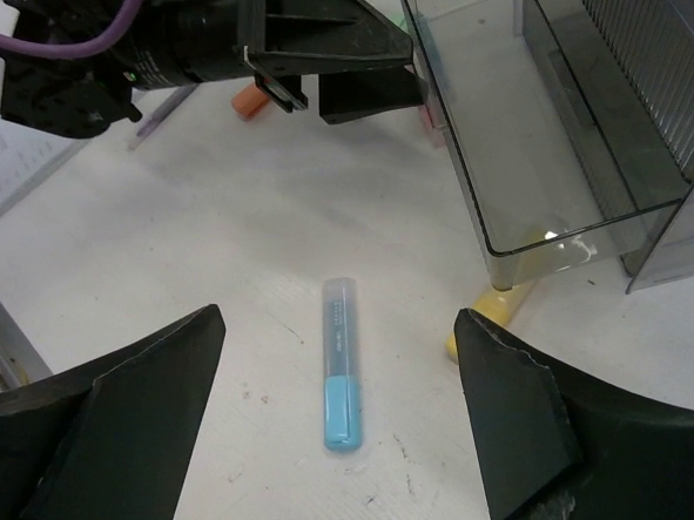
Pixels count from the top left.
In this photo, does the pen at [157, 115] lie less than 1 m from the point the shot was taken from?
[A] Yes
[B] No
A
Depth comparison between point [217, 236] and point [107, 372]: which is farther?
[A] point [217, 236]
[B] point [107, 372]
A
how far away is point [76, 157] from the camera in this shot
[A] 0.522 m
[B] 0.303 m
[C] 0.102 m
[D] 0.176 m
A
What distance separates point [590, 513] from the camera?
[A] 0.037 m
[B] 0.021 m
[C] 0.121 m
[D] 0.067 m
D
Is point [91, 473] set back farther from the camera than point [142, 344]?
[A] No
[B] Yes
A
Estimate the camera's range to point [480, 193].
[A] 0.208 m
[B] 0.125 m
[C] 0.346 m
C
